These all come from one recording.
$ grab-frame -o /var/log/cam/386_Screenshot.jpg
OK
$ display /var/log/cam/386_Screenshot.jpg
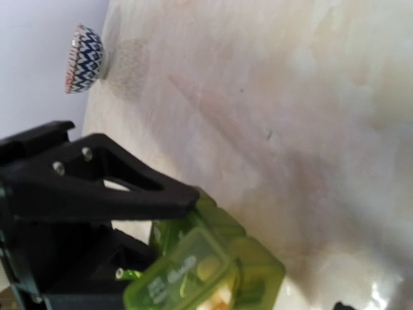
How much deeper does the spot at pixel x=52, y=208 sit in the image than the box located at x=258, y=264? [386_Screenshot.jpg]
0.027 m
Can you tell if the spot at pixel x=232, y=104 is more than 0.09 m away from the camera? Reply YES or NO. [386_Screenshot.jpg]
YES
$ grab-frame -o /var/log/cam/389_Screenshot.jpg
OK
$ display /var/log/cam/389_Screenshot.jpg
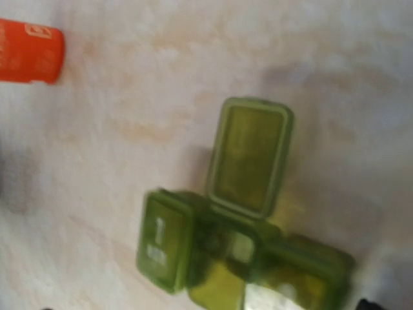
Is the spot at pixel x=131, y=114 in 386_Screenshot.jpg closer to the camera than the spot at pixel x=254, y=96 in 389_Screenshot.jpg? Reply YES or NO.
NO
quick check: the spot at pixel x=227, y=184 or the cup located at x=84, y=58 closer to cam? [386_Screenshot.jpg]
the spot at pixel x=227, y=184
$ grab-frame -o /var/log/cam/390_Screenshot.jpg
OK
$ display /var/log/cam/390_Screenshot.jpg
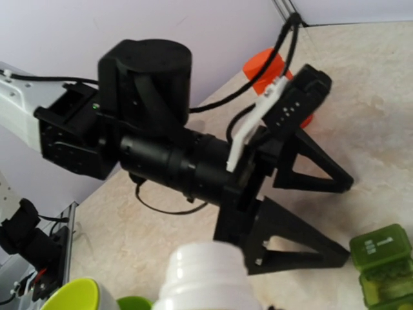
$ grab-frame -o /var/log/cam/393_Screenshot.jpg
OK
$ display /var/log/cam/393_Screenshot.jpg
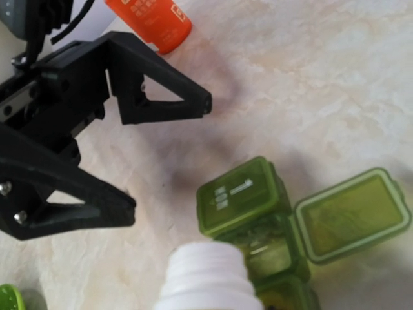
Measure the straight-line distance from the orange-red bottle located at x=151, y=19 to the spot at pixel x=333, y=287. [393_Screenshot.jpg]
0.293 m
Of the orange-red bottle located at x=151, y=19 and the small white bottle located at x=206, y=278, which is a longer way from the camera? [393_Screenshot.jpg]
the orange-red bottle
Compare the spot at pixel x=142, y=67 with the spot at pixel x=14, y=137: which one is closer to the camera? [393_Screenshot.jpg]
the spot at pixel x=14, y=137
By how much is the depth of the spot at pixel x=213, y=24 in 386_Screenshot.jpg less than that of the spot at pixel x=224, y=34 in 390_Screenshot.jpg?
0.581 m
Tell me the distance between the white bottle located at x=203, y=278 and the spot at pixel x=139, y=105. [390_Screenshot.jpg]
0.175 m
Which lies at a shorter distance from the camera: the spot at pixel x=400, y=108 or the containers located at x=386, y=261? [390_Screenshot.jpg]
the containers located at x=386, y=261
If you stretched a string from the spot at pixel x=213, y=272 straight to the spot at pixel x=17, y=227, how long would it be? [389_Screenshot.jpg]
0.344 m
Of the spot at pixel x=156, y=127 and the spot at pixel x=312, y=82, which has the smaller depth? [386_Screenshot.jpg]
the spot at pixel x=312, y=82
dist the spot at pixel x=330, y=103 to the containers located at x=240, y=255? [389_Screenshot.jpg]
0.062 m
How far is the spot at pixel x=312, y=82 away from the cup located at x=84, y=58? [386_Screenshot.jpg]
0.407 m
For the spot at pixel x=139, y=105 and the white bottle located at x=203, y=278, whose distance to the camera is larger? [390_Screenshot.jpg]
the spot at pixel x=139, y=105
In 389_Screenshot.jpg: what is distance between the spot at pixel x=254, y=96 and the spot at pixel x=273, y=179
0.040 m
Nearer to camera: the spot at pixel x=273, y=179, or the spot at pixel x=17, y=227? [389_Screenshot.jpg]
the spot at pixel x=273, y=179
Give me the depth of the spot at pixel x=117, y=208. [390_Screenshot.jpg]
0.601 m
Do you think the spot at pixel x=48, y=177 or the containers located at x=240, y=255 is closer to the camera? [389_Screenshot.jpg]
the containers located at x=240, y=255
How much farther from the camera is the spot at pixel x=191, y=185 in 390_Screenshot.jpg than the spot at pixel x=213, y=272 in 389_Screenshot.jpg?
0.149 m
